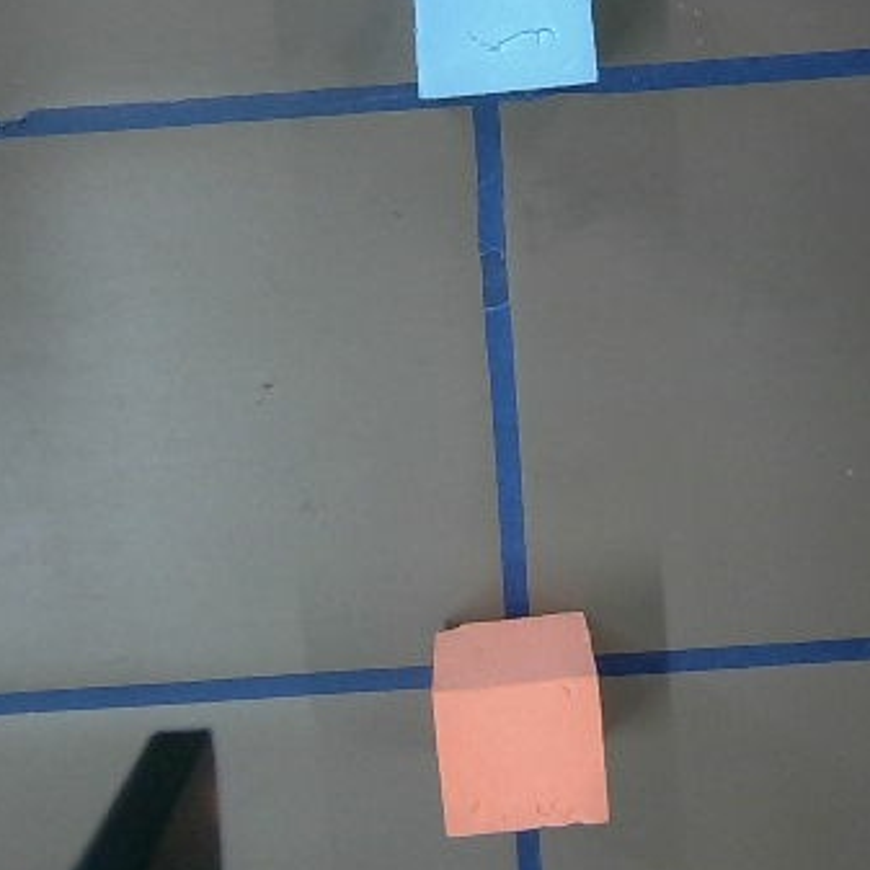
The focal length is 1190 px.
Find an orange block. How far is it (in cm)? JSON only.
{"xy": [517, 690], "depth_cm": 43.5}
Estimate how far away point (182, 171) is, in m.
0.461
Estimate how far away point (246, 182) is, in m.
0.461
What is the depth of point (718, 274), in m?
0.468
